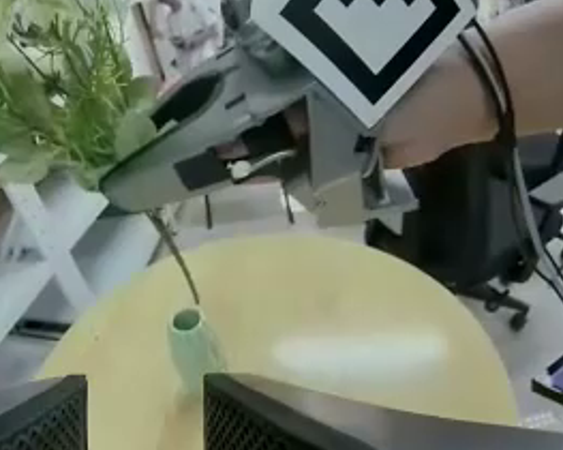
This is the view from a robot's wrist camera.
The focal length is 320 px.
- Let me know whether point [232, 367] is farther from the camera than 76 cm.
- Nope.
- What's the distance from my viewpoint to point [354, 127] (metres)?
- 0.140 m.
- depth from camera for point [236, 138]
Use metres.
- 0.145 m.
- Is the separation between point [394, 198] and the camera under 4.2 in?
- Nope.
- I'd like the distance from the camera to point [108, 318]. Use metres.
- 0.457 m.
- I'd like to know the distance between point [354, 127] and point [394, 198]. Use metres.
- 0.090 m.
